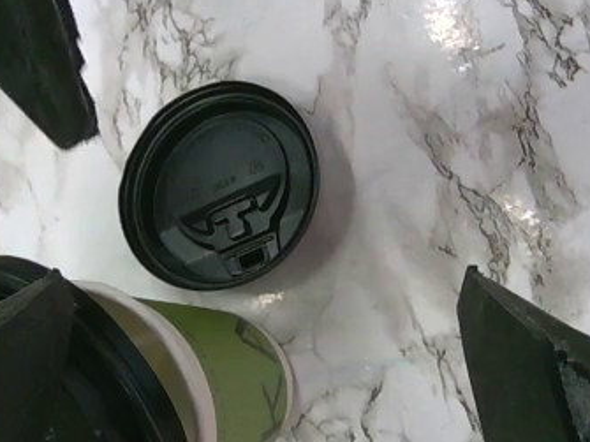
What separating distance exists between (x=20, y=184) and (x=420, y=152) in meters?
0.200

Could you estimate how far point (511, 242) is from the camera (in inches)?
10.67

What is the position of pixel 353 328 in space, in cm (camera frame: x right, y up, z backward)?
(2.4, -4.4, -28.6)

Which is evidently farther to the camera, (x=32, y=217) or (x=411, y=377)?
(x=32, y=217)

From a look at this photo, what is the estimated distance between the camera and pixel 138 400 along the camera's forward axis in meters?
0.155

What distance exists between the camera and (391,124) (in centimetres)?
29.2

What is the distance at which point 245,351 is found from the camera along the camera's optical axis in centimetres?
24.5

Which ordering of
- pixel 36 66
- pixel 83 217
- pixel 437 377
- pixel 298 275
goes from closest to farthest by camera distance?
pixel 36 66, pixel 437 377, pixel 298 275, pixel 83 217

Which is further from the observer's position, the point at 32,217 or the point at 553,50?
the point at 32,217

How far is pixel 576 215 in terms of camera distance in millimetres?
265

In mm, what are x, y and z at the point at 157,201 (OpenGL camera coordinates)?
(-63, 9, -315)

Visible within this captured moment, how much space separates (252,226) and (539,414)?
0.201 meters

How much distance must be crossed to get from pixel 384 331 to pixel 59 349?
16.3 cm

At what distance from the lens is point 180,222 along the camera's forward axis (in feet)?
1.008

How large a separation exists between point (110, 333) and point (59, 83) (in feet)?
0.249

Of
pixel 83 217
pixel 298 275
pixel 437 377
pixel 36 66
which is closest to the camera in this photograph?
pixel 36 66

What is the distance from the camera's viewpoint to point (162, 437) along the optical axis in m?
0.158

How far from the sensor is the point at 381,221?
0.288 metres

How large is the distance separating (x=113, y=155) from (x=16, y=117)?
64mm

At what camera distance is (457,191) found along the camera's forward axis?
11.02 inches

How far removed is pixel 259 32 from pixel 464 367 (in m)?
0.172

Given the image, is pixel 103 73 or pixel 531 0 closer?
pixel 531 0

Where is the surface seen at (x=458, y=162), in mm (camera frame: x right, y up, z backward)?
(67, 24, -281)
